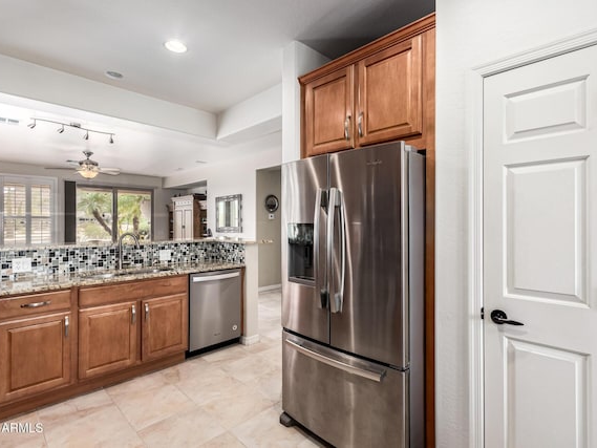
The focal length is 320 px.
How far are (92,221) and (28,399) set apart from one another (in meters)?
6.65

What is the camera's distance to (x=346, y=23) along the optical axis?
221 cm

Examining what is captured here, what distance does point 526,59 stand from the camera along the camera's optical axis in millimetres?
1396

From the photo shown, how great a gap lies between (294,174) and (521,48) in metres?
1.34

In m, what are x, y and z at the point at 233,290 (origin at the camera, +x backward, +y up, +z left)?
(-3.54, -0.74, 0.72)

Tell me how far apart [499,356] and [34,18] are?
3.45 metres

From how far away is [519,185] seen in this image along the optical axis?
1.42 metres

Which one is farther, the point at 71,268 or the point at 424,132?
the point at 71,268

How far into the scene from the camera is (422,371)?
170 cm

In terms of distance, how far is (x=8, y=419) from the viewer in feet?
7.55

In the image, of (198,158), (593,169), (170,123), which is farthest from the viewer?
(198,158)

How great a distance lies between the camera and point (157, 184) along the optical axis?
9454 millimetres

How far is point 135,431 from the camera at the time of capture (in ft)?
7.02

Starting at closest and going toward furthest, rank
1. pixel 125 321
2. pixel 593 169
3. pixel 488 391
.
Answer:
pixel 593 169 < pixel 488 391 < pixel 125 321

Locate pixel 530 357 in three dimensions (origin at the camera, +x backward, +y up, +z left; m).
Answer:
(-1.40, -0.60, -1.04)

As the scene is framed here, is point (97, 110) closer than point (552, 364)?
No

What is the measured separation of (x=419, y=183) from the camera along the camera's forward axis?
1.70 meters

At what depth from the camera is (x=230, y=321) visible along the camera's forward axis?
3.55 metres

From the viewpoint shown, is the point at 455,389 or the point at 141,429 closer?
the point at 455,389

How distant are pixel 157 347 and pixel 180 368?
314mm

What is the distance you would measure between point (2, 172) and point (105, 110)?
5.79 metres

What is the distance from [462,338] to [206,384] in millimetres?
2177

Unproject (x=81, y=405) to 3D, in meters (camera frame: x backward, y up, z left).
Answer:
(-2.46, -1.40, 1.67)
